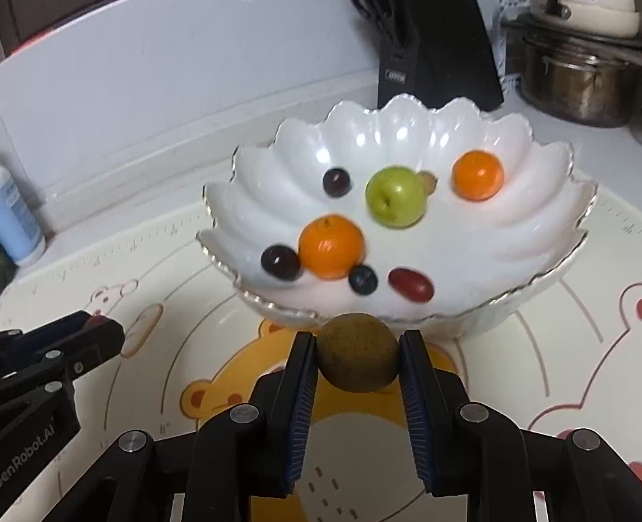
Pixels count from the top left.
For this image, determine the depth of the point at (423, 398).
0.081m

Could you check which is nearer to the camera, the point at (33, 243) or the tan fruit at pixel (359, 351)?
the tan fruit at pixel (359, 351)

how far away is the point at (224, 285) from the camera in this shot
0.302m

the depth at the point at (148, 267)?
0.339m

